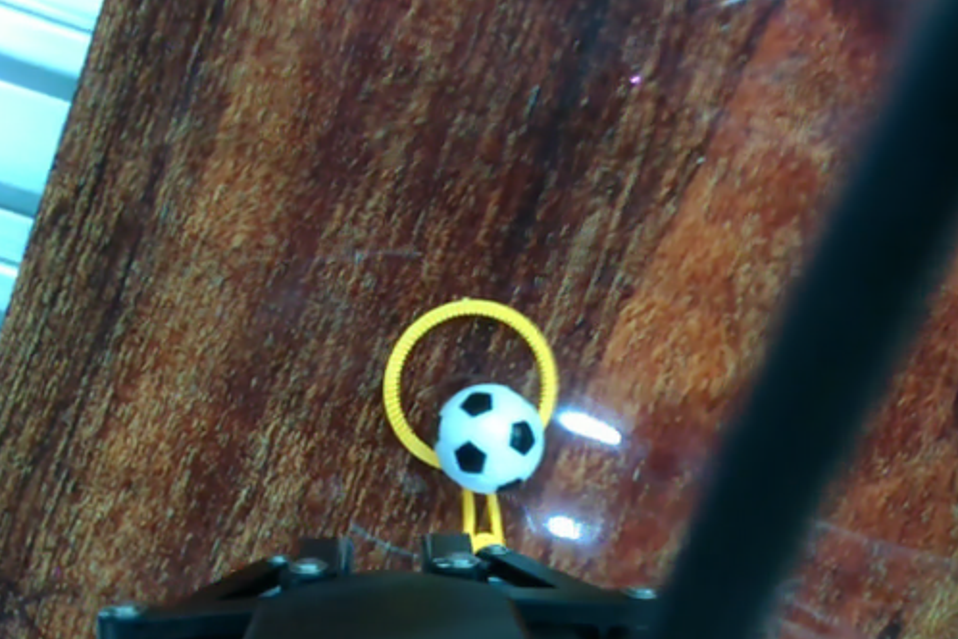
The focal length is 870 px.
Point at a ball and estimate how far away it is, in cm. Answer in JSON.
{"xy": [491, 430], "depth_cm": 26.9}
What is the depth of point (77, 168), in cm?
28.6
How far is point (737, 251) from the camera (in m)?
0.31
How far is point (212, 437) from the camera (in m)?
0.29
